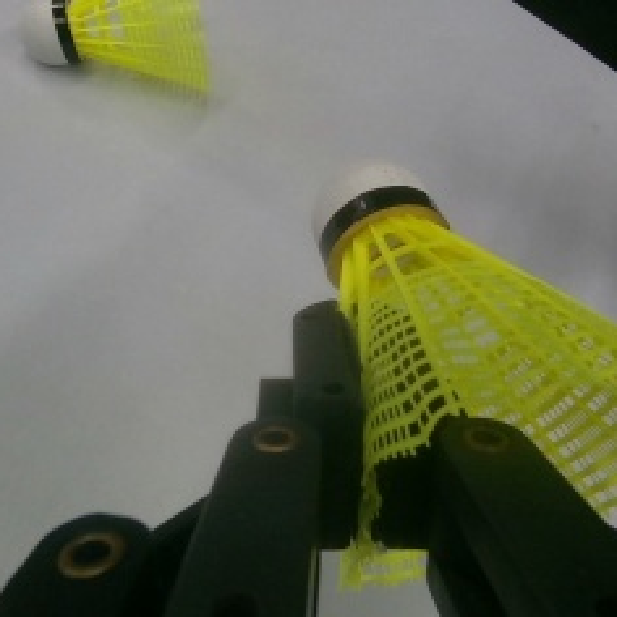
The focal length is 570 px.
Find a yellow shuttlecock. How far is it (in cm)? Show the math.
Position in the image: (139, 35)
Edge pixels: (27, 47), (202, 47)
Apparent size = 202 - 27 = 175 px
Real size ≈ 7.7 cm
Depth = focal length * real size / apparent size = 570 * 7.7 / 175 = 25.1 cm
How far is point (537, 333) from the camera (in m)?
0.09
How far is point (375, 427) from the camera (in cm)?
8.2
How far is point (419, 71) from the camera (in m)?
0.35
